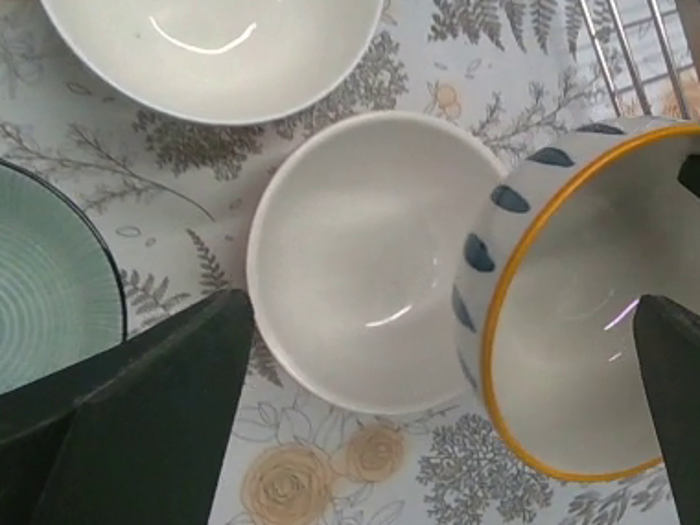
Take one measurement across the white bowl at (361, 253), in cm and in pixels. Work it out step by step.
True size: about 11.3 cm
Opposite edges: (338, 406), (393, 111)
Size in the image = sqrt((393 - 338)^2 + (406 - 111)^2) = 300 px
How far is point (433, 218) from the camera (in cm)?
34.2
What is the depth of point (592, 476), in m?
0.21
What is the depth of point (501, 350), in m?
0.23
